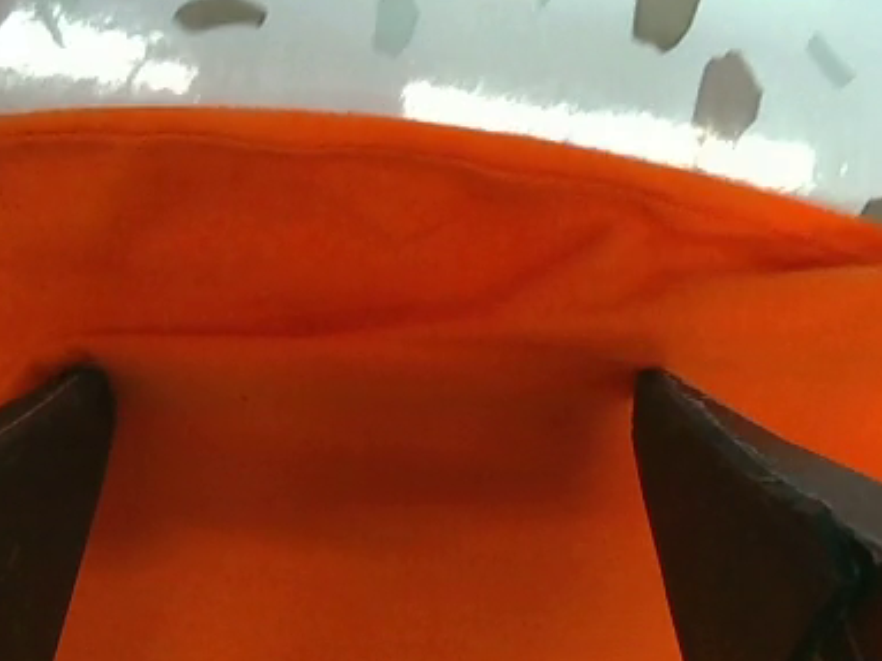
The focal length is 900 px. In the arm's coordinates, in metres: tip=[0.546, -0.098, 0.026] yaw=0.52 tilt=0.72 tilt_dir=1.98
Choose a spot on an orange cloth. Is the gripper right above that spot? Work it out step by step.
Orange cloth: pixel (369, 567)
Going straight down, the gripper lands at: (368, 388)
Error right in the image ≈ 0.000 m
Error up in the image ≈ -0.031 m
Image right, in the arm's axes = (cos(yaw), sin(yaw)) = (cos(0.52), sin(0.52)) = (0.868, 0.497)
Image up, in the arm's axes = (-sin(yaw), cos(yaw)) = (-0.497, 0.868)
Move = error right × image right + error up × image up = 0.000 × (0.868, 0.497) + (-0.031) × (-0.497, 0.868) = (0.015, -0.027) m
Goal = tip + move = (0.546, -0.098) + (0.015, -0.027) = (0.561, -0.125) m
Length of the move = √(0.015² + (-0.027)²) = 0.031 m
Lined up (within 0.02 m)? 0.031 ≥ 0.02, so no
